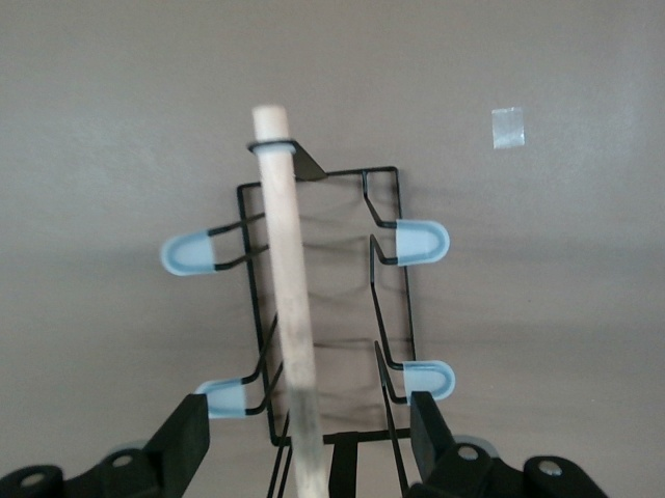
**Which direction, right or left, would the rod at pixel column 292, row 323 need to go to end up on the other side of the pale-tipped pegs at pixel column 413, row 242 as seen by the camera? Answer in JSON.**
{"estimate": "right"}

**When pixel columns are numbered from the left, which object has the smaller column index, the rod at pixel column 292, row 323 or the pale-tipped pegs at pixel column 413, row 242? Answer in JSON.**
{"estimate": "the rod"}

